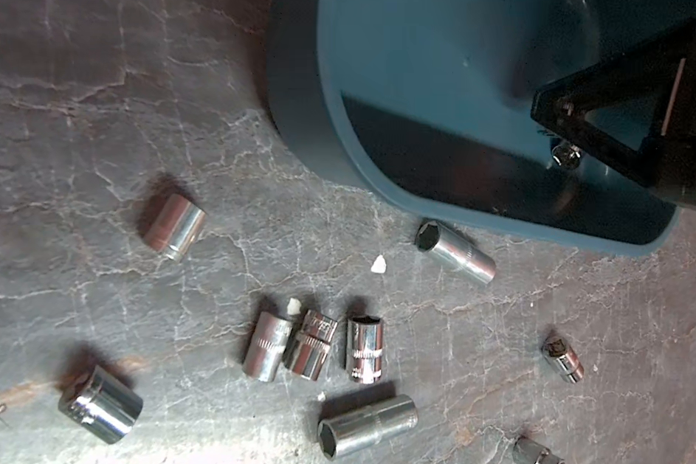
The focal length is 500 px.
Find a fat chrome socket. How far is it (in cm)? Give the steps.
Pixel: (362, 329)
Opposite edges: (363, 383), (365, 316)
Apparent span = sqrt((365 - 363)**2 + (383 - 316)**2) = 67 px
Real span ~ 2.9 cm
Distance from the camera = focal length * real span / apparent span = 500 * 2.9 / 67 = 21.6 cm
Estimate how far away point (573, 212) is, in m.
0.305
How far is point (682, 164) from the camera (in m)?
0.179
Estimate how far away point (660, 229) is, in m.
0.266
